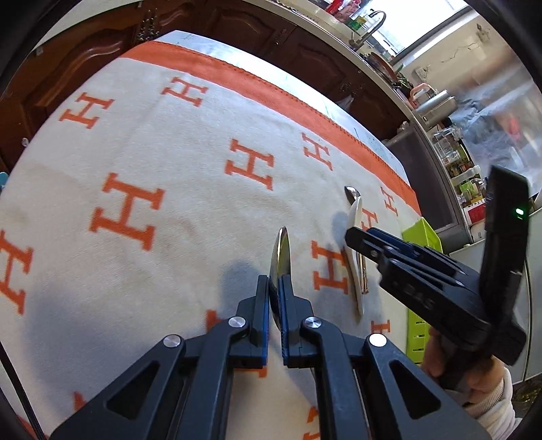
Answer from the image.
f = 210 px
Of the ceramic spoon at (x=355, y=216) and the large steel spoon at (x=280, y=252), which lies nearer to the camera?
=> The large steel spoon.
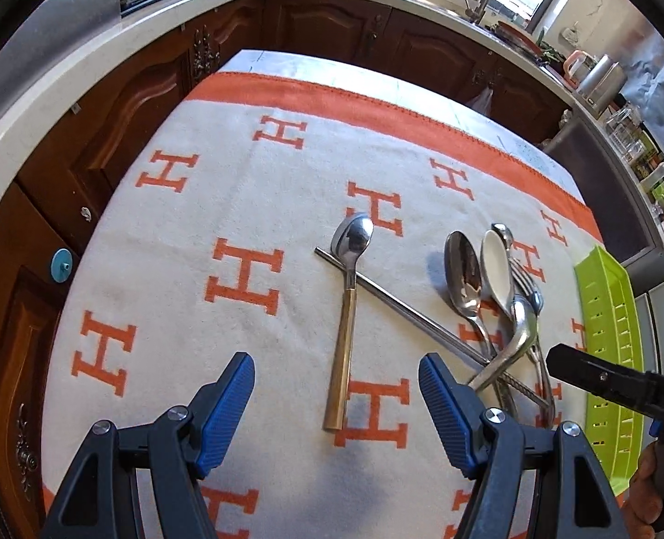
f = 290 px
Of the thin metal chopstick at (x=399, y=307) and the spot at (x=444, y=414), which lies nearer to the camera?
=> The spot at (x=444, y=414).
